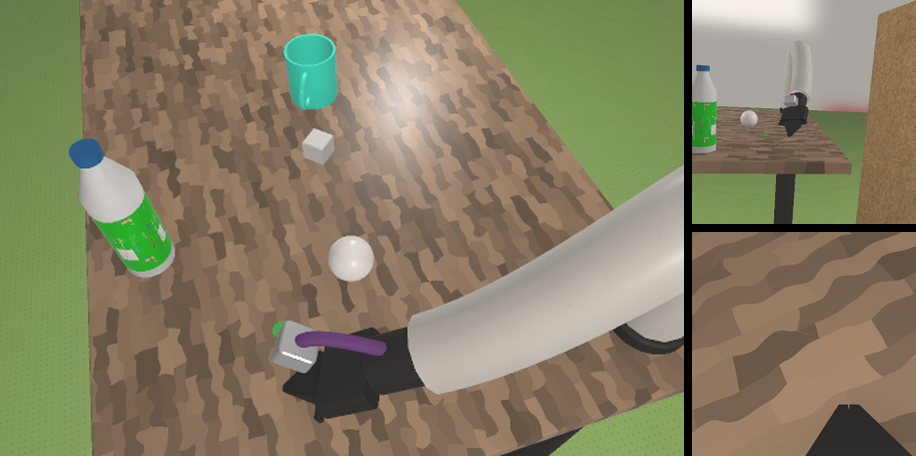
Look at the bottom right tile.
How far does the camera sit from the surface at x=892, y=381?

9.1 centimeters

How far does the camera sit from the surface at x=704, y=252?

16.1 centimeters

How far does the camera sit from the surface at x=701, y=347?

12.5 centimeters

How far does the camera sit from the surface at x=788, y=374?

10.5 centimeters

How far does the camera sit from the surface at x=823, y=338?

10.8 centimeters

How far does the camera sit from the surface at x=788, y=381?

10.3 centimeters

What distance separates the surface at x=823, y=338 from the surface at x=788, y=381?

2.5 centimeters

